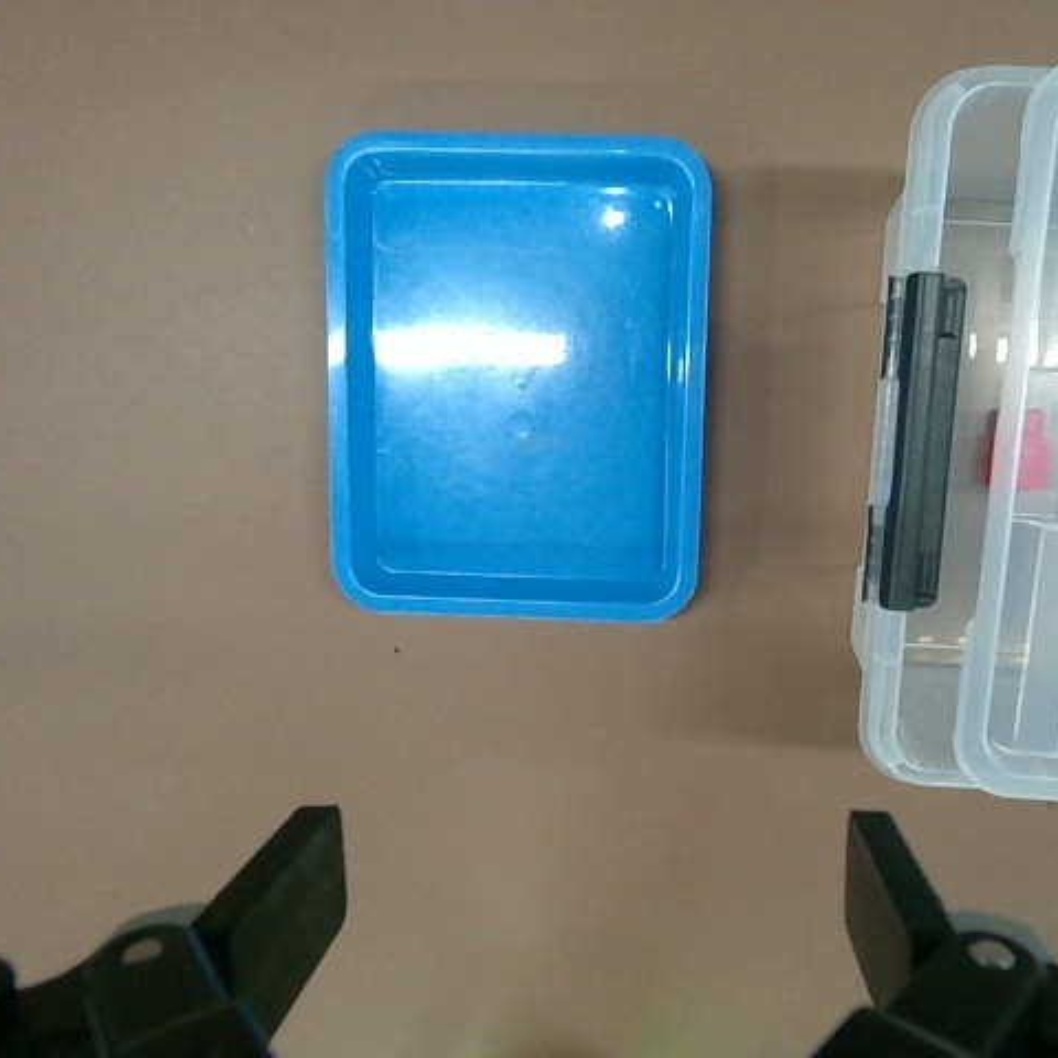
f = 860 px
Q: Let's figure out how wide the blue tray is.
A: 10.4 inches
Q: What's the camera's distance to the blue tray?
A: 24.0 inches
